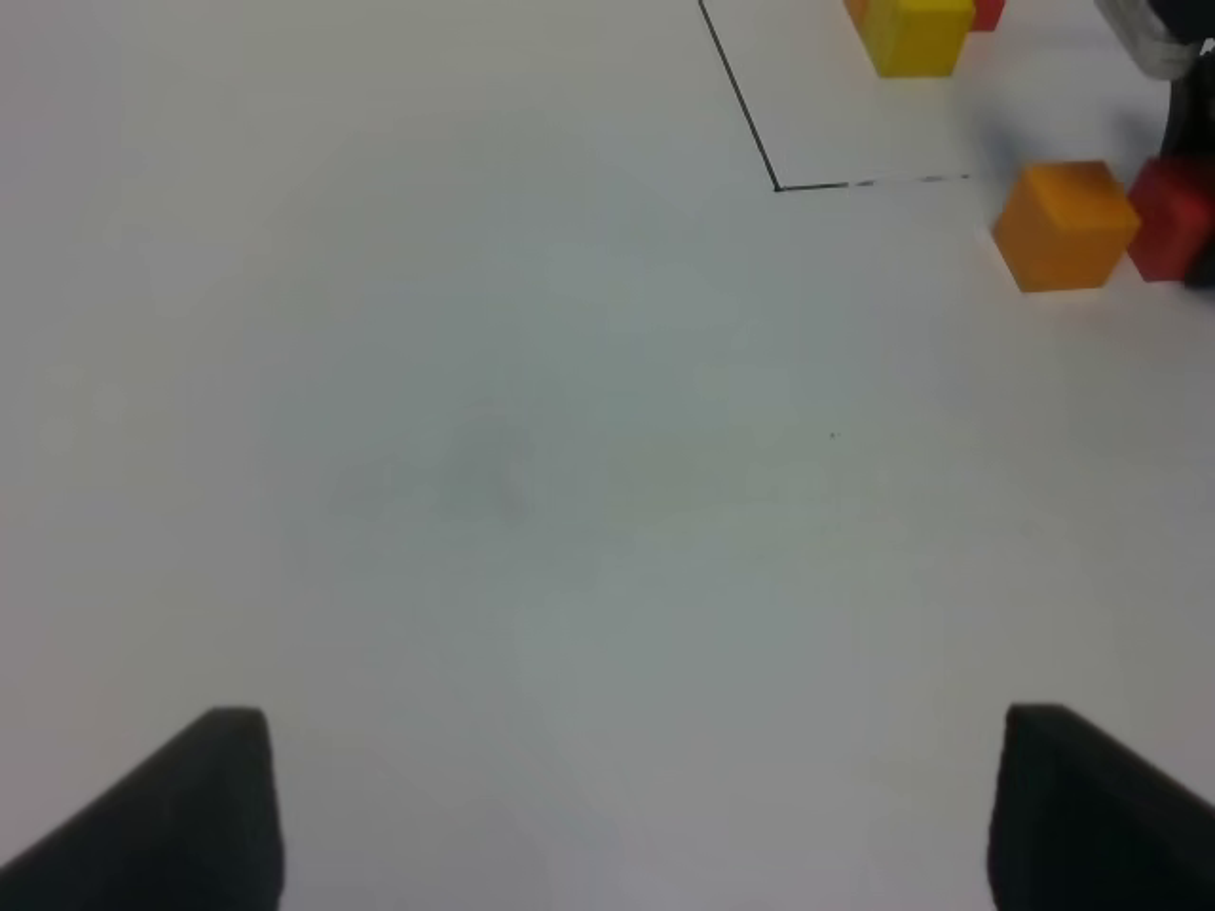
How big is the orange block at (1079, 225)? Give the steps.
True span ~ 6.1 cm
Endpoints: (993, 230), (1137, 222)
Span in the image = sqrt((1137 - 993)**2 + (230 - 222)**2) = 144 px
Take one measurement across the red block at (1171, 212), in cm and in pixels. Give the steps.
True span ~ 5.3 cm
Endpoints: (1171, 158), (1171, 279)
Span in the image = 279 - 158 = 121 px
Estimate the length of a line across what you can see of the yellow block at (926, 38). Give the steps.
True span ~ 5.2 cm
Endpoints: (864, 38), (965, 38)
Span in the image = 965 - 864 = 101 px
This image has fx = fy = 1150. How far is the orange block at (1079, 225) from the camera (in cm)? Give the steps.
Distance = focal length * true span / span in the image = 1150 * 6.1 / 144 = 48.7 cm
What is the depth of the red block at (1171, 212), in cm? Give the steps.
Distance = focal length * true span / span in the image = 1150 * 5.3 / 121 = 50.4 cm
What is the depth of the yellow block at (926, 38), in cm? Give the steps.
Distance = focal length * true span / span in the image = 1150 * 5.2 / 101 = 59.2 cm
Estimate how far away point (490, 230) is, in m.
0.507
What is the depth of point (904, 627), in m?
0.401
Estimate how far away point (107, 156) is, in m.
0.513
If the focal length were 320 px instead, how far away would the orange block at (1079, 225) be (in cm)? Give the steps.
Distance = focal length * true span / span in the image = 320 * 6.1 / 144 = 13.6 cm
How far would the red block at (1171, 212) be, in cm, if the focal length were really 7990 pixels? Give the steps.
Distance = focal length * true span / span in the image = 7990 * 5.3 / 121 = 350.0 cm
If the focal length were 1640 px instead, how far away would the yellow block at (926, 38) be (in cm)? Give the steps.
Distance = focal length * true span / span in the image = 1640 * 5.2 / 101 = 84.4 cm
